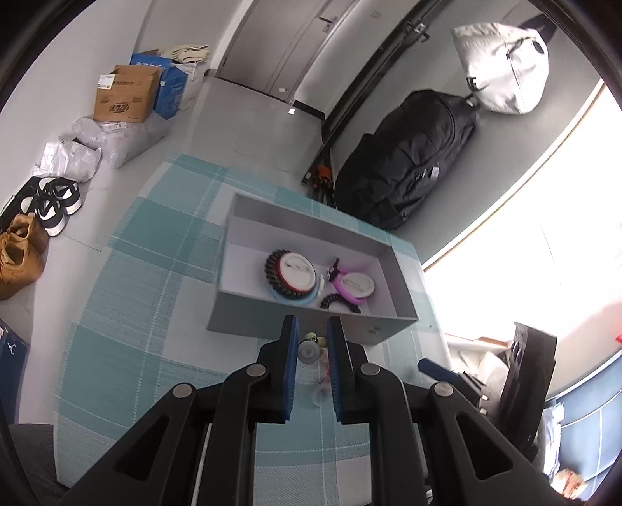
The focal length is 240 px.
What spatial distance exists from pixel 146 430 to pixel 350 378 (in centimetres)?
6.9

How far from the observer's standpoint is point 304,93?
6.423 ft

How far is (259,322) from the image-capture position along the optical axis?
167 mm

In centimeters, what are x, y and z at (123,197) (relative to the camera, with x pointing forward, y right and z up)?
(62.8, -65.7, 24.1)

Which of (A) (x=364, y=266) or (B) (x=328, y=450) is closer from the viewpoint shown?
(B) (x=328, y=450)

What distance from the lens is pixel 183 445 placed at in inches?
1.76

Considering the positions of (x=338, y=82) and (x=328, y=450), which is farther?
(x=338, y=82)

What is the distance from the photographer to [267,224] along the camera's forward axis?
0.720 ft

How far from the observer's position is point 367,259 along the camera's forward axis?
0.917 feet

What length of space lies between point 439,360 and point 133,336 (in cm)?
36.0

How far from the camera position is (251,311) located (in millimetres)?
152

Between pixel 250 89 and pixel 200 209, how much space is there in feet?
7.90

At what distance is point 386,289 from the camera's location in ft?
0.85

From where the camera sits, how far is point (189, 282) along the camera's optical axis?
18.7 centimetres

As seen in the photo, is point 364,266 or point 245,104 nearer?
point 364,266

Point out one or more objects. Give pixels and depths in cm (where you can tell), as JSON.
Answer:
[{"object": "grey box", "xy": [311, 311], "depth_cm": 16.0}, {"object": "loose black bracelet", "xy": [339, 299]}, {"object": "small round charm", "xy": [309, 352], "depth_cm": 11.6}, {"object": "white disc", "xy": [290, 274], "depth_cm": 22.2}, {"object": "table", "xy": [128, 331], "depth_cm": 13.5}]

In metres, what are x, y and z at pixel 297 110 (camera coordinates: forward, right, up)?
(2.018, -0.130, 1.532)

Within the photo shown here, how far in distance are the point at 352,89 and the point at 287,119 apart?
675 millimetres
